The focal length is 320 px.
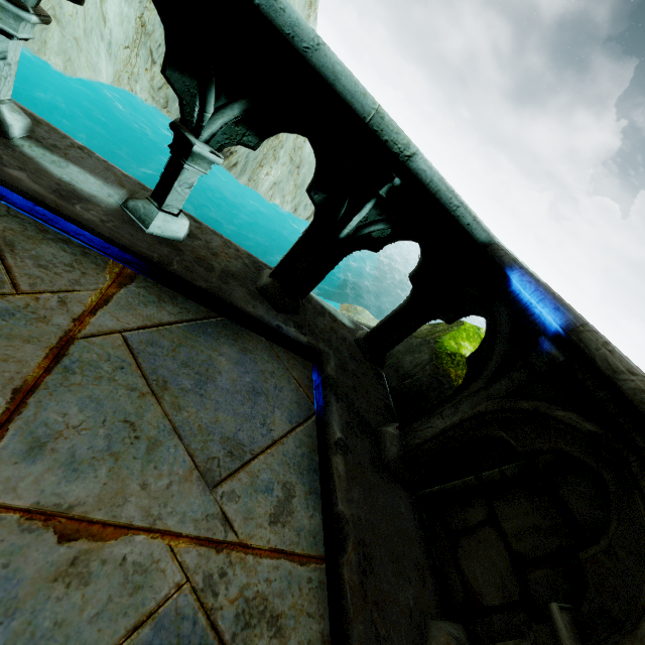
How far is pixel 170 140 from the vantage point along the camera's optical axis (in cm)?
1847

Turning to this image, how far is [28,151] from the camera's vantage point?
1633 mm

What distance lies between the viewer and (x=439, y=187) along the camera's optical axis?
1.81 metres

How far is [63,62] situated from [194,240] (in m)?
18.5

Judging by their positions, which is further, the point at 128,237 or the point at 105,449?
the point at 128,237

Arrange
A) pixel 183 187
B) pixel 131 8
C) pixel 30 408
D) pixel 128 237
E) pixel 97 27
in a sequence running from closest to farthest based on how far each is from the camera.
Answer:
pixel 30 408 < pixel 128 237 < pixel 183 187 < pixel 97 27 < pixel 131 8

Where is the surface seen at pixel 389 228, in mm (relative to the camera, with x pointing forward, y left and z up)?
(2070, -430, 605)

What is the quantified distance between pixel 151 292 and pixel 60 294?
1.35ft

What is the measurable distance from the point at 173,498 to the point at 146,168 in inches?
830

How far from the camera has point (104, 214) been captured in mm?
1711

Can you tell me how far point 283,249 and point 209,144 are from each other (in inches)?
863

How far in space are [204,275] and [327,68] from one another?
1.23 meters

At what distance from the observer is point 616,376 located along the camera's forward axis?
1.26 m

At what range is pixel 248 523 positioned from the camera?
51.9 inches

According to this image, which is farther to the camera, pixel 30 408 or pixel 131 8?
pixel 131 8

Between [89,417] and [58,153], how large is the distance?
1530 mm

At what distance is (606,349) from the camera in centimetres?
133

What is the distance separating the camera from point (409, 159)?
1.70 m

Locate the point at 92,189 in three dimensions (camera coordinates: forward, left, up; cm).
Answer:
(177, 126, 73)

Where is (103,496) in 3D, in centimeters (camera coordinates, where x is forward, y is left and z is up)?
(106, 72, -57)

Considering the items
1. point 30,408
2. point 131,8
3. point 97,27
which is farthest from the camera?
point 131,8

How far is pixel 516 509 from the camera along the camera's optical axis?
5.16 ft

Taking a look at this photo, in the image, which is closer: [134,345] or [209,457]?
[209,457]
